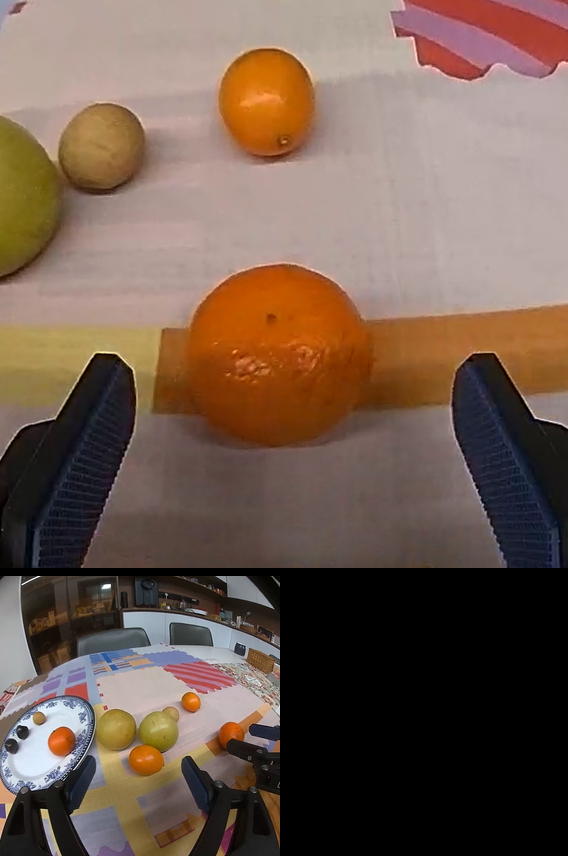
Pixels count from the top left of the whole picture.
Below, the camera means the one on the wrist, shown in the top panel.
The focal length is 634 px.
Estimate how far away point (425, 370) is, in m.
0.150
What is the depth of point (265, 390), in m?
0.121
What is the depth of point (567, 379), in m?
0.143
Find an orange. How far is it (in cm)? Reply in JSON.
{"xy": [278, 356], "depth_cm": 12.1}
